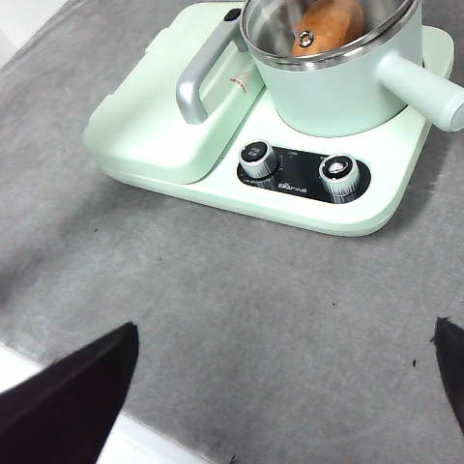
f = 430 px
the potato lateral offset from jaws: right by 3.7 centimeters
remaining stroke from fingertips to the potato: 31.7 centimeters
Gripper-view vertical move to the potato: up
